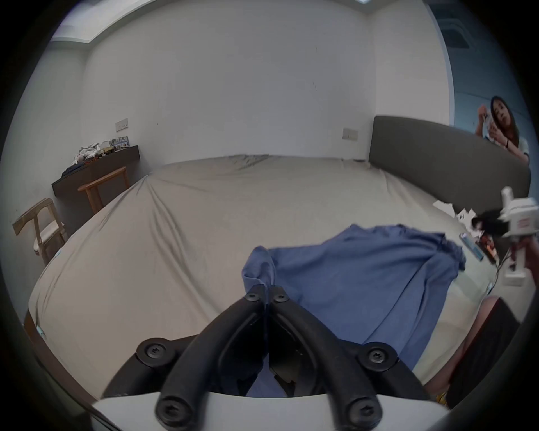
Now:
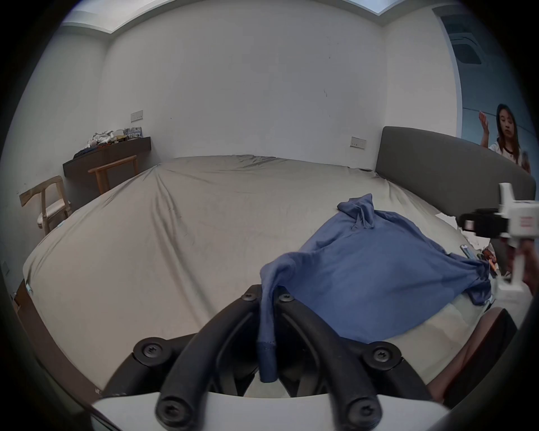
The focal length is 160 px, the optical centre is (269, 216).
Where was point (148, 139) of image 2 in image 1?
[136, 147]
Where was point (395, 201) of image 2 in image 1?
[393, 194]
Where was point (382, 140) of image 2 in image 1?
[374, 129]
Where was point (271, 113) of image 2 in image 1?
[260, 110]
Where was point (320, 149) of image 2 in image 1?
[312, 143]
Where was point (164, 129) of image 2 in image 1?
[152, 136]
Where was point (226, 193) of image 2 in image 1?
[227, 202]
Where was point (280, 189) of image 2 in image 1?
[280, 192]
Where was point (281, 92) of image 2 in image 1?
[269, 88]
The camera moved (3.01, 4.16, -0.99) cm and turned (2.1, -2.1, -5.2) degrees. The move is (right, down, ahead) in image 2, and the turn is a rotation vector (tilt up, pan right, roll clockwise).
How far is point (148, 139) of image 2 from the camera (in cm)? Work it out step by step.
In image 1: (136, 147)
Lens distortion: too large to triangulate
Depth by eye ≈ 112.5 cm
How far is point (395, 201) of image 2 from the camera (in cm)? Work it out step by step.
In image 1: (393, 194)
Lens distortion: too large to triangulate
Depth by eye ≈ 65.6 cm
